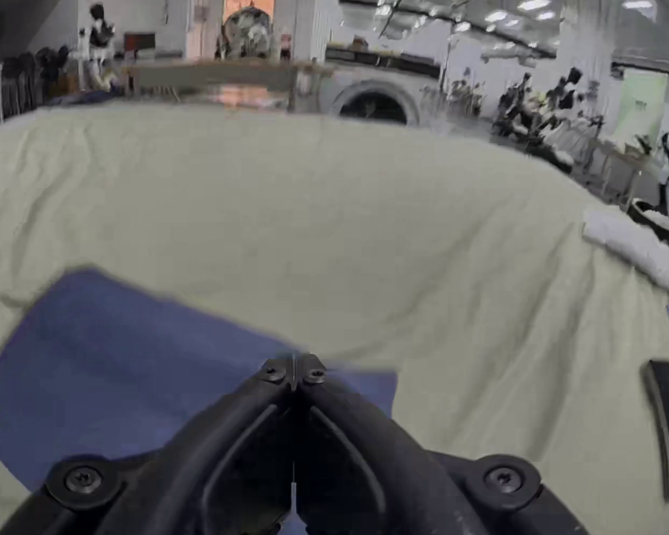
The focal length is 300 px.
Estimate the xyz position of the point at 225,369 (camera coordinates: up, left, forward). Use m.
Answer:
(-0.068, 0.067, 0.182)

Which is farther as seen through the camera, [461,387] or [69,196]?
[69,196]

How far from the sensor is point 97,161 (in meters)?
0.377

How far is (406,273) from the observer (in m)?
0.292

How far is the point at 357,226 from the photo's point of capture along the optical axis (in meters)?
0.348

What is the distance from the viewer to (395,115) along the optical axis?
139.9 cm

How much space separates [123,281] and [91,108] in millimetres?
953

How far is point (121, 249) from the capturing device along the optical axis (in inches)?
9.71

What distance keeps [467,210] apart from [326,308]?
29.7 cm

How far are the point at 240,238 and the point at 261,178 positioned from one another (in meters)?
0.152

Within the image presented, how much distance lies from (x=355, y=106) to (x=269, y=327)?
144.6 centimetres

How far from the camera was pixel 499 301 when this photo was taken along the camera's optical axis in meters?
0.274

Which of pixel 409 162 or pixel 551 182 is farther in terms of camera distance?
pixel 551 182

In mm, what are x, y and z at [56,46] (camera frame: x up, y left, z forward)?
(3403, 4387, 2472)

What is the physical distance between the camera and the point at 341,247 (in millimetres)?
313

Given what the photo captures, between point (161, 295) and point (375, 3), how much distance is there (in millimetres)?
8318

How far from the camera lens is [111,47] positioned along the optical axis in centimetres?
235.9

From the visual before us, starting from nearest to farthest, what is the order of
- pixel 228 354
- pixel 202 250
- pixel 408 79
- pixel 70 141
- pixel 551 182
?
pixel 228 354
pixel 202 250
pixel 70 141
pixel 551 182
pixel 408 79

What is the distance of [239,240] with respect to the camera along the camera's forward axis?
0.294m

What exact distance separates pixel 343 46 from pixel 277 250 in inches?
54.19

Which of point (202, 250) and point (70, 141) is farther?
point (70, 141)

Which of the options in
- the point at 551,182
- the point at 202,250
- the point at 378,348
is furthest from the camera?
the point at 551,182

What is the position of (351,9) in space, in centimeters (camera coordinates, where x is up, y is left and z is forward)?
(623.0, -65.7, 564.0)
